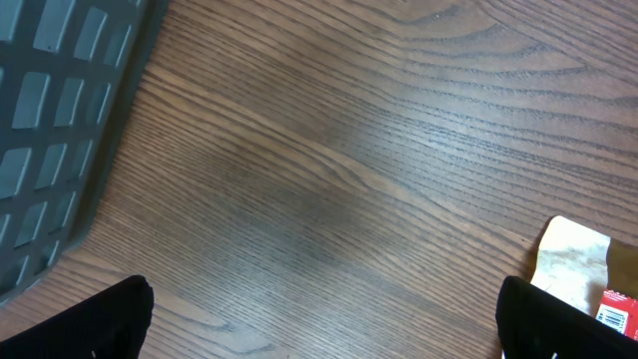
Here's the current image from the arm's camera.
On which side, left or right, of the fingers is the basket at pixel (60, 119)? left
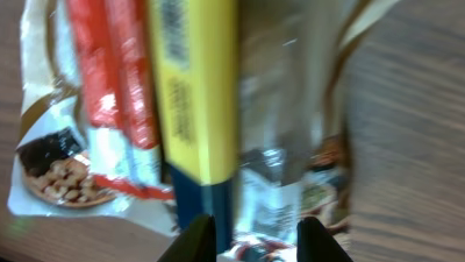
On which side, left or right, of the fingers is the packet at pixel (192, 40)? left
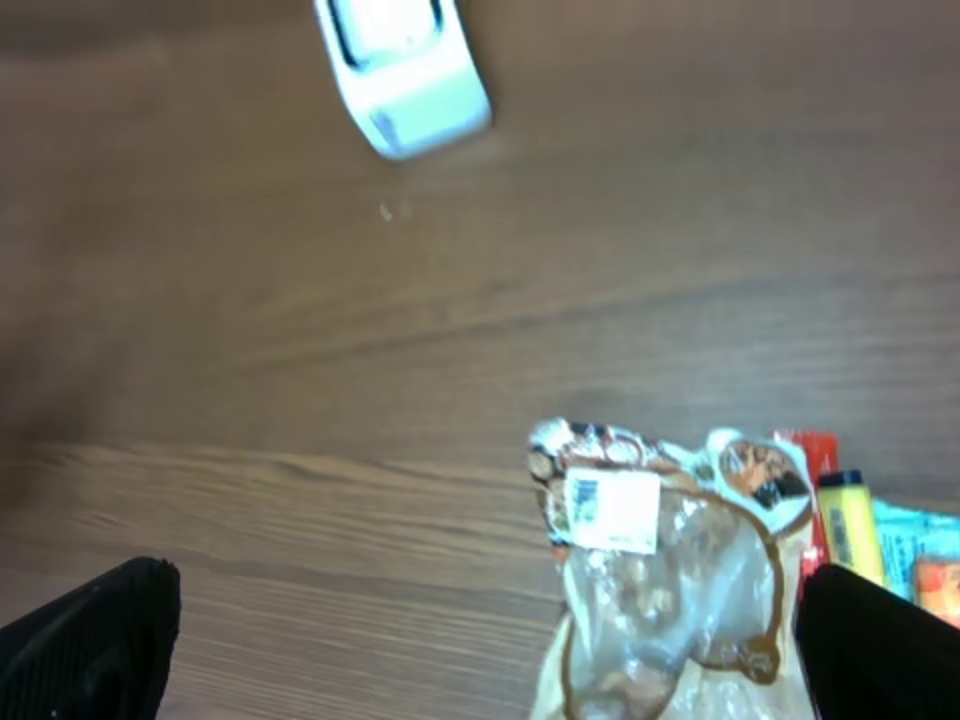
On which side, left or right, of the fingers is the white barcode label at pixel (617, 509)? right
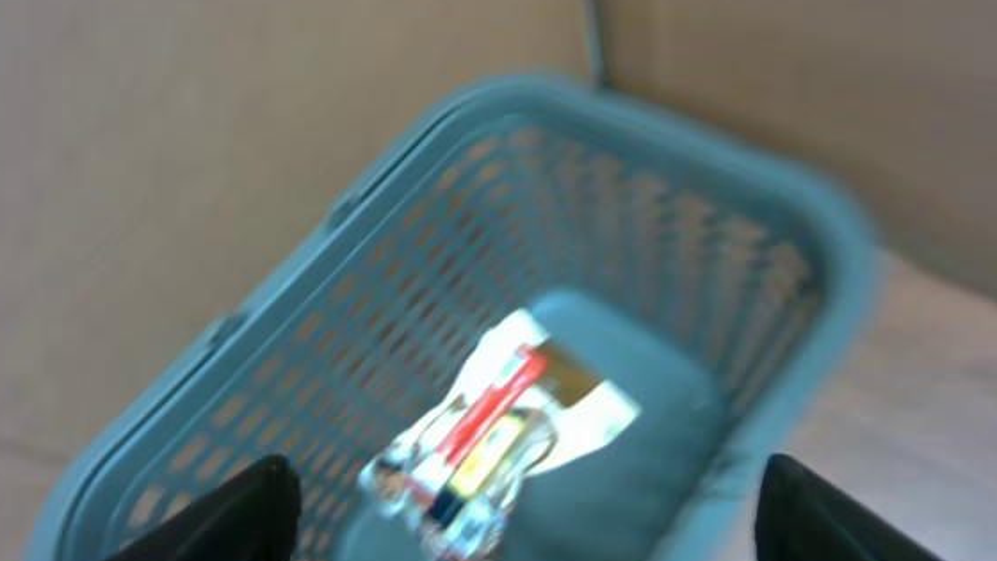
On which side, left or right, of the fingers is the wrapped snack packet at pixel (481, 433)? left
